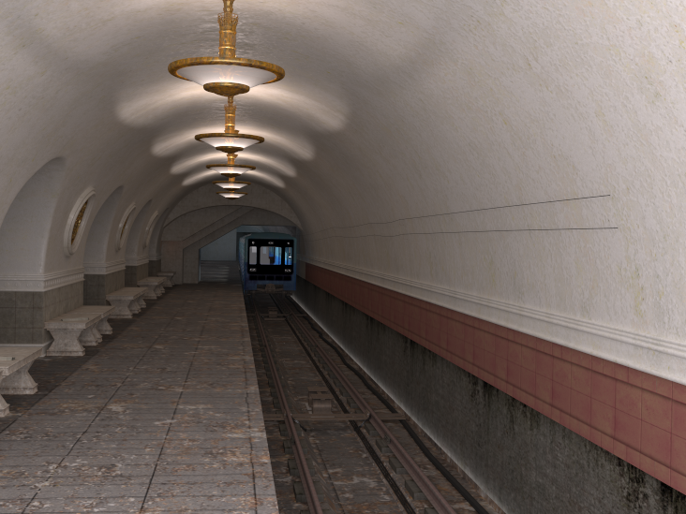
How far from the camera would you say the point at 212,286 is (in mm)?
31653

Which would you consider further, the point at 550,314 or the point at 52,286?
the point at 52,286

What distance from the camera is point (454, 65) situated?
6.99 meters

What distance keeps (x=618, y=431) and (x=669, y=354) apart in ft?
3.22

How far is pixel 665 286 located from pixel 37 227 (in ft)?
31.4

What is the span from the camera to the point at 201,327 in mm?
16932

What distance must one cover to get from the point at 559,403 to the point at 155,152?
37.6ft

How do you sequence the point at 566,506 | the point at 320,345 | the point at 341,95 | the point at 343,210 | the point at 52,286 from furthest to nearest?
the point at 320,345 → the point at 343,210 → the point at 52,286 → the point at 341,95 → the point at 566,506

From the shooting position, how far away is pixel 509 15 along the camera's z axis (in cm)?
553

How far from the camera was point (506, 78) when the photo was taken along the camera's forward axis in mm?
6363

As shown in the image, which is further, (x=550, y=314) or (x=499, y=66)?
(x=550, y=314)

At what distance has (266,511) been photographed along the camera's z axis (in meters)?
5.56

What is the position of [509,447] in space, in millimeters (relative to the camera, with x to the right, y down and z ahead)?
(1729, 1978, 8690)

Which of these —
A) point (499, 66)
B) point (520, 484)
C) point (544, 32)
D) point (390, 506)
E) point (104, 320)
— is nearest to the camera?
point (544, 32)

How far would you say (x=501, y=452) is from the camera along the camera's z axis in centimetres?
892

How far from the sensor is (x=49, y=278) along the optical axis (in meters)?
12.6

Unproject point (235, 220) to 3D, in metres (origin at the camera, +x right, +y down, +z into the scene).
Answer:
(-4.33, -1.48, 33.50)

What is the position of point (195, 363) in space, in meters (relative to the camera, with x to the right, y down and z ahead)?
(-2.13, 1.54, 12.00)

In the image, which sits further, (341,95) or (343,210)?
(343,210)

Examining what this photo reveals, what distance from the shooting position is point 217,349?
13.6m

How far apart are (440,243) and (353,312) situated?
30.1ft

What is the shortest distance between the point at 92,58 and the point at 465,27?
407 cm

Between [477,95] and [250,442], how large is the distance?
3641mm
